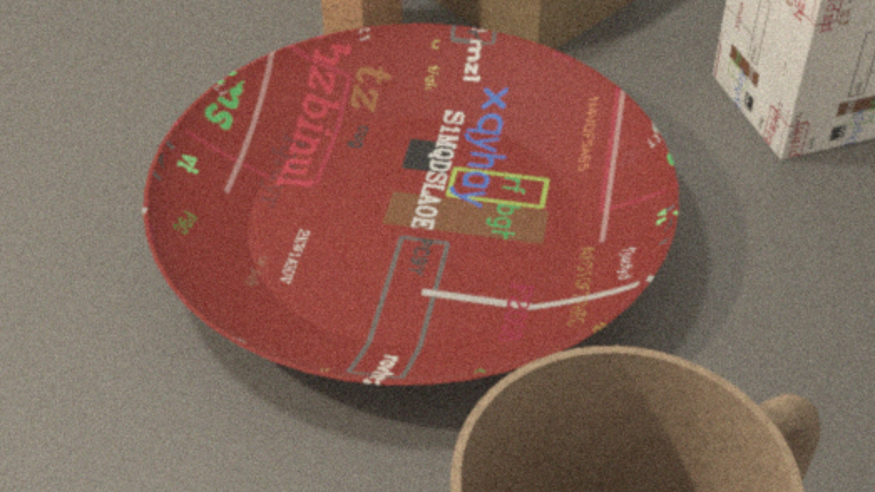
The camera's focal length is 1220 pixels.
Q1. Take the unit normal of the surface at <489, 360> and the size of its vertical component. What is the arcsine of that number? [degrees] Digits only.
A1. 55

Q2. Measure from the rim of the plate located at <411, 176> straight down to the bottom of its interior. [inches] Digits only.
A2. 0.9

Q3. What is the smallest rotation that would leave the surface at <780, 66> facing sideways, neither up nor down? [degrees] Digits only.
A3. 0

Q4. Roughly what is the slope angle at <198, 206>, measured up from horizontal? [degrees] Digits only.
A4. 31

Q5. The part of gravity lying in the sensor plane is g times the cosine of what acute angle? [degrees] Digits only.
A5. 45

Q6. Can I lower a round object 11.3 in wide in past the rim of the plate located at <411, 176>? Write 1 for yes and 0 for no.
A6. 0

